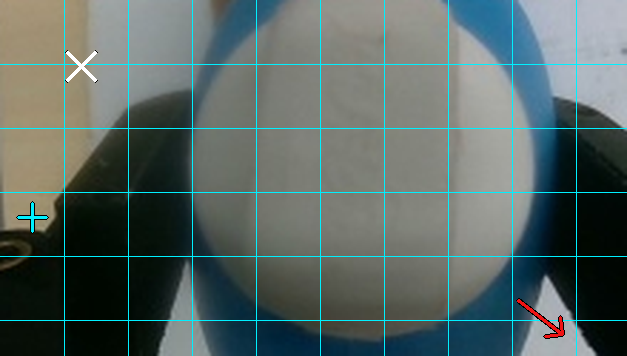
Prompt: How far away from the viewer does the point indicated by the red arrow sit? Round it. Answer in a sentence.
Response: In camera coordinates, the point indicated by the red arrow has a depth of 42 centimetres.

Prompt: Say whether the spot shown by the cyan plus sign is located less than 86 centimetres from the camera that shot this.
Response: Yes.

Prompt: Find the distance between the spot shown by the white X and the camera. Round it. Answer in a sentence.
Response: The depth of the spot shown by the white X is 46 centimetres.

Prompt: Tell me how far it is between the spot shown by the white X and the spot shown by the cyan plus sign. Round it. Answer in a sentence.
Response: The actual distance between the spot shown by the white X and the spot shown by the cyan plus sign is close to 12 centimetres.

